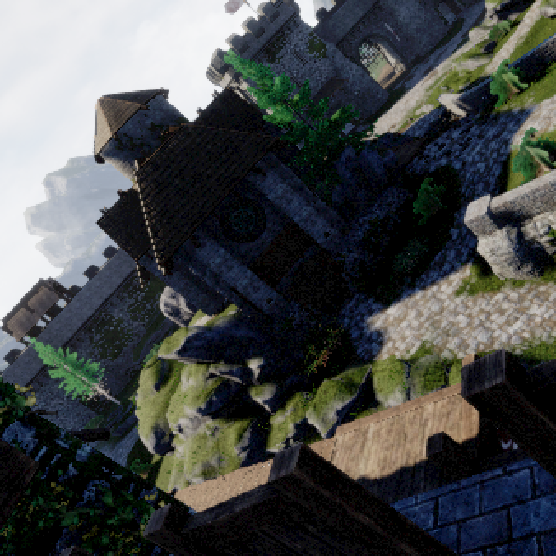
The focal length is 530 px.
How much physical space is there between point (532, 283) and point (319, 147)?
1201cm

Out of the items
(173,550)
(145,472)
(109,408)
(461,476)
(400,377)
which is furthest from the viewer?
(109,408)

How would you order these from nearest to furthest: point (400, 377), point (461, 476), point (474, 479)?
point (474, 479) < point (461, 476) < point (400, 377)

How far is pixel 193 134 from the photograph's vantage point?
22988mm

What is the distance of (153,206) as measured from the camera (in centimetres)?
2280

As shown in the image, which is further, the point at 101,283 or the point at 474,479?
the point at 101,283

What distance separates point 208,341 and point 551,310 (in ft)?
45.9

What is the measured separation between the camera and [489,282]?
18199mm

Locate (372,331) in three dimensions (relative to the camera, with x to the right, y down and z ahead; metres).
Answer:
(3.94, 2.12, 21.48)

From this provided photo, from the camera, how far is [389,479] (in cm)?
1025

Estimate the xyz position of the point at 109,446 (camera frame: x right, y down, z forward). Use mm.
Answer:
(-14080, 14261, 50738)

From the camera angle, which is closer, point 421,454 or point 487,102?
point 421,454

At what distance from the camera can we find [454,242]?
20.2 metres

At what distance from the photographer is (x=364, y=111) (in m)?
60.3

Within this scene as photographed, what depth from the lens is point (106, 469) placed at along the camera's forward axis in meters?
9.17

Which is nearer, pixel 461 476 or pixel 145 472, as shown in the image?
pixel 461 476

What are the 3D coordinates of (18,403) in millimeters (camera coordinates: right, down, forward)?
(-3731, 1789, 8787)

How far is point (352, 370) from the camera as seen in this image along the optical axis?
20655mm

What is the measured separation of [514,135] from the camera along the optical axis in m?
18.6

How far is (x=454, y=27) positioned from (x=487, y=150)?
47.2 metres

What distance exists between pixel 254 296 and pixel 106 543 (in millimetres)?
15295

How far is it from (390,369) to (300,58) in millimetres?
48136

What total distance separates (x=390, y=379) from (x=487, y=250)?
18.6 ft
